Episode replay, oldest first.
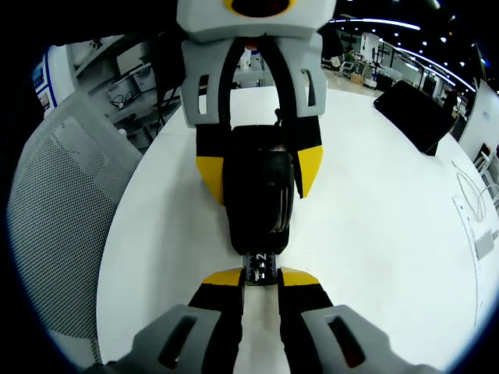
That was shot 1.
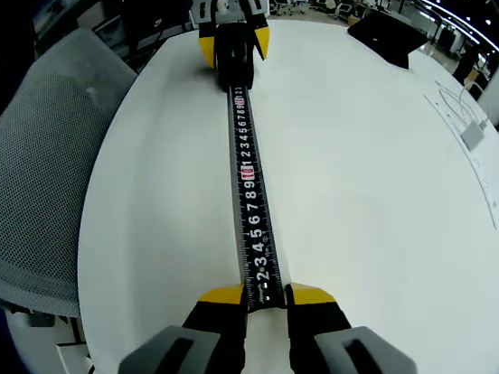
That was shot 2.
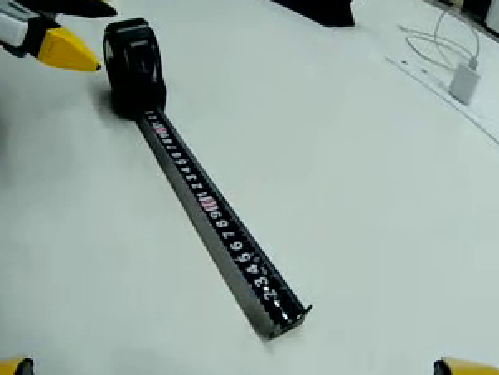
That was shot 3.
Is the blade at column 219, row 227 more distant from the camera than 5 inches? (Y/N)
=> Y
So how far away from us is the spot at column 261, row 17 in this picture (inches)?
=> 22.0
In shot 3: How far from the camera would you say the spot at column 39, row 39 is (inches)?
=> 8.5
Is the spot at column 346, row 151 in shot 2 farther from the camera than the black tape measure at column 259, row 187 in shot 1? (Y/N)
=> Y
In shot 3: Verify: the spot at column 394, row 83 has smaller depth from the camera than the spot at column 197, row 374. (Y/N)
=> N
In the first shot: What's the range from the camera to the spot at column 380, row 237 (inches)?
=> 5.2
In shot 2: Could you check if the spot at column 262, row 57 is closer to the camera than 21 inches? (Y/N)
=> Y
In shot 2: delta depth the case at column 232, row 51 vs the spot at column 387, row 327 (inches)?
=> 3.3
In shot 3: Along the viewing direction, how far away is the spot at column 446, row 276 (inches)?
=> 9.2
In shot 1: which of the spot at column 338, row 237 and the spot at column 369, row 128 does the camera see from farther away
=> spot at column 369, row 128
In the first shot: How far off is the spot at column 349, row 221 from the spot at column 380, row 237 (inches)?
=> 1.6
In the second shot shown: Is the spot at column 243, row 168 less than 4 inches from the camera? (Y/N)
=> N
